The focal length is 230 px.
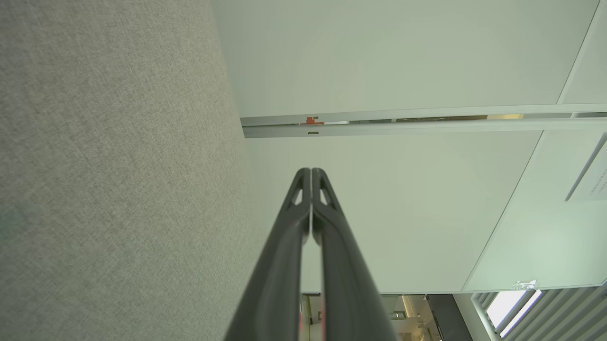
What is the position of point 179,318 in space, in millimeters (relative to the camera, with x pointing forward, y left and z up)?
(222, 123, -155)

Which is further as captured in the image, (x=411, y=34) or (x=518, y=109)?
(x=518, y=109)

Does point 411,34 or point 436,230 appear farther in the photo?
point 436,230

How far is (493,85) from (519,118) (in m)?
0.161

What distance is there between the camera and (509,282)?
1.145 meters

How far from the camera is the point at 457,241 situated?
995 mm

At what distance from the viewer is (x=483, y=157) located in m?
0.768

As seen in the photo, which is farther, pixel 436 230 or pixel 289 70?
pixel 436 230

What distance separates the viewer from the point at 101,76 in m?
0.151

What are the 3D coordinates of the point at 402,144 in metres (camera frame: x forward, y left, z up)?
(0.762, -0.326, 0.059)

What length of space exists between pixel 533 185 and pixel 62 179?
4.003 feet

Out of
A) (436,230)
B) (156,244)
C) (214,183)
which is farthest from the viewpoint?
(436,230)

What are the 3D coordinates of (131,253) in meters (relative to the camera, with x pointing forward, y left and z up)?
(0.171, 0.132, -0.070)

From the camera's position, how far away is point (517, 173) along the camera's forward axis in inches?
31.23

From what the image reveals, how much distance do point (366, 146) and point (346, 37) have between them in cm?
33.8

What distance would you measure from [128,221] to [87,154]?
58 mm

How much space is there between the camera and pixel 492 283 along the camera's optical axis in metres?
1.156

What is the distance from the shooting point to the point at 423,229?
38.07 inches

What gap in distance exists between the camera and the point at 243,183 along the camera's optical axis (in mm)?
409

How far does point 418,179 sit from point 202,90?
78.9 centimetres

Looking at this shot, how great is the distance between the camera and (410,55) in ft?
2.023

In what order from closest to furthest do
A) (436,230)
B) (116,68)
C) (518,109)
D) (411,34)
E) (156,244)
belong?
(116,68) → (156,244) → (411,34) → (518,109) → (436,230)

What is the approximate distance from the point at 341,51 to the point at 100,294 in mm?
658
